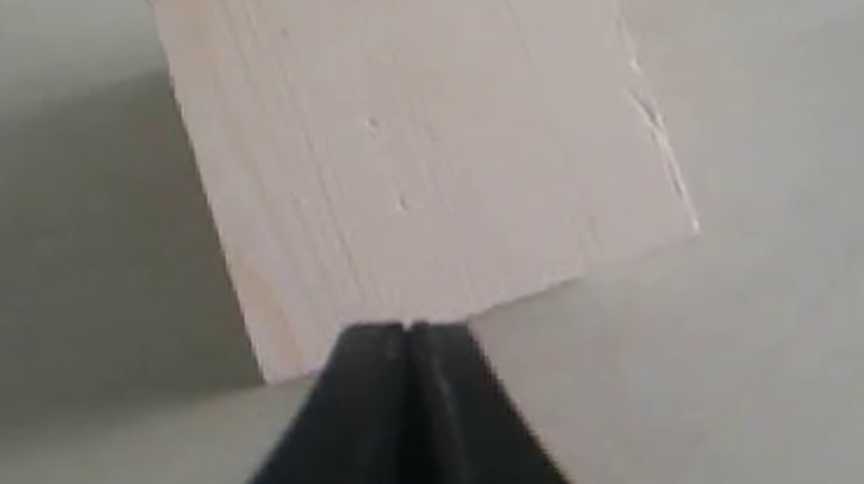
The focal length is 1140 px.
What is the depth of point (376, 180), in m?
0.19
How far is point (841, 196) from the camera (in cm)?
28.4
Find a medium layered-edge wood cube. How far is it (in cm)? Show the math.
Location: (418, 103)
Opposite edges: (198, 164), (622, 23)
Apparent size = √((622 - 198)² + (164 - 23)²) = 447 px
True size ≈ 7.8 cm
Distance = focal length · true size / apparent size = 1140 · 7.8 / 447 = 19.9 cm
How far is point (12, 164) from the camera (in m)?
0.27
